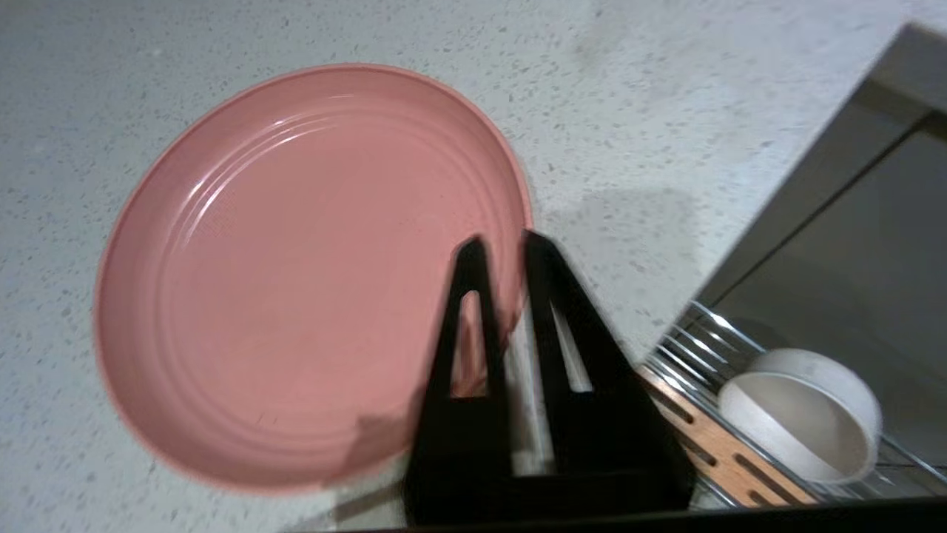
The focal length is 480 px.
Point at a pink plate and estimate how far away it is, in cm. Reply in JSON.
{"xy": [304, 209], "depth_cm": 23.4}
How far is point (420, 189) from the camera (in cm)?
22.7
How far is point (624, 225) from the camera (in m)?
0.207
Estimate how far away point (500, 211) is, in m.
0.208
